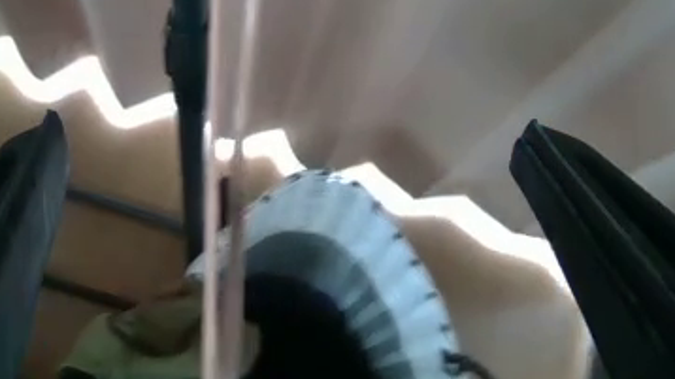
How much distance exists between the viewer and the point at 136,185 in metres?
1.066

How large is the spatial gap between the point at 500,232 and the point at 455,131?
365mm

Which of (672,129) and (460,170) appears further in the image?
(460,170)

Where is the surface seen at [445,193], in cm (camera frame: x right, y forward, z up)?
(19.1, 112.9, -0.5)

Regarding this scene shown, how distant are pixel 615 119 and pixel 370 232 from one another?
0.350 meters

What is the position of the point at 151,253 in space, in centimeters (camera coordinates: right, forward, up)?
(-32.6, 103.7, -11.3)

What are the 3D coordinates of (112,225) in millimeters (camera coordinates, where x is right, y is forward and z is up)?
(-399, 1038, -64)

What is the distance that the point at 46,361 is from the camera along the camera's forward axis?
957 mm

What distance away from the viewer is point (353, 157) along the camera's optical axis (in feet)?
3.570

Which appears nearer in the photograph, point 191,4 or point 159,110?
point 191,4

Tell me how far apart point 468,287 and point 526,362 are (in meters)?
0.166

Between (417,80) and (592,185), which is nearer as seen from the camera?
(592,185)

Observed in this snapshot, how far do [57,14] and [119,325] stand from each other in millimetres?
580

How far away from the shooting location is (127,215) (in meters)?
1.048

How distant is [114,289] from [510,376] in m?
0.721

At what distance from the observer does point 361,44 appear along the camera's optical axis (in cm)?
77.0

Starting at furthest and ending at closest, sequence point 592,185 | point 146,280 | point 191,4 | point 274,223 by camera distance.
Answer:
point 146,280
point 274,223
point 191,4
point 592,185

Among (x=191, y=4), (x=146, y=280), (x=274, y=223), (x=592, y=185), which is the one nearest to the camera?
(x=592, y=185)

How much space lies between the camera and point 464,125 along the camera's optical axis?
0.908 m

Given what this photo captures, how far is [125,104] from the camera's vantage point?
1063 mm

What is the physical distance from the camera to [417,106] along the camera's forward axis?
0.885 m

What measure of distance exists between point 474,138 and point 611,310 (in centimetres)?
81.4

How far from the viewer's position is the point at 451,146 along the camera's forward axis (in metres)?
0.966
